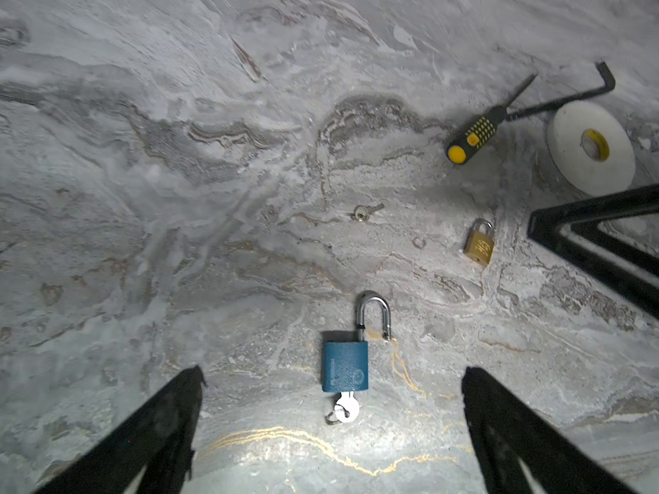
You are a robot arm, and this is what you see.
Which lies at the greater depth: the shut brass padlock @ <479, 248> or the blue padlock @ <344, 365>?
the shut brass padlock
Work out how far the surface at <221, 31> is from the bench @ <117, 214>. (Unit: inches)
7.7 inches
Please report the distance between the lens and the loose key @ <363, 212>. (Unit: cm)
26.3 centimetres
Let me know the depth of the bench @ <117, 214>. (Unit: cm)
22.5 centimetres
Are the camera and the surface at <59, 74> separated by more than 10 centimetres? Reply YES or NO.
YES
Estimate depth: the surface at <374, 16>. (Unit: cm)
31.3 centimetres
